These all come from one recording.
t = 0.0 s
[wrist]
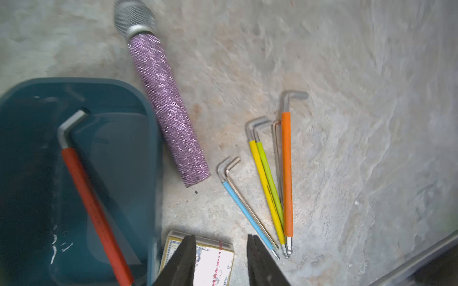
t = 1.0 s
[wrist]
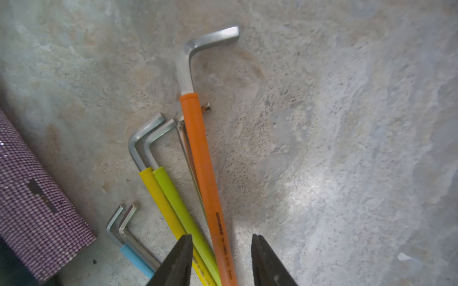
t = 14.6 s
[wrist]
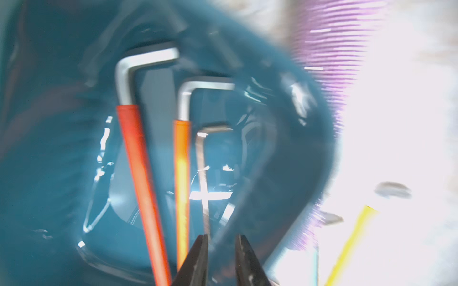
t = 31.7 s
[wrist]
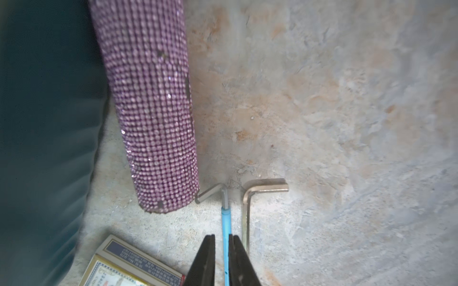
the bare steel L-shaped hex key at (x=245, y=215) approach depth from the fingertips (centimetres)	2.3
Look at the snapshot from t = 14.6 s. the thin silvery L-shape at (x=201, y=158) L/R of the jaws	left
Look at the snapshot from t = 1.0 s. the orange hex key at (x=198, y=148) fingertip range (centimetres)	5.2
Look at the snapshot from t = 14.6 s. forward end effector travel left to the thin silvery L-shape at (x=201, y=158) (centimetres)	6.3
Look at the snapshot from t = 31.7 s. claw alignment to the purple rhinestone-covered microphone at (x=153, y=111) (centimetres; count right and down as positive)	[-3.1, -6.9]
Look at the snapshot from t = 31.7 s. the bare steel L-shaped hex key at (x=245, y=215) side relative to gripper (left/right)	right
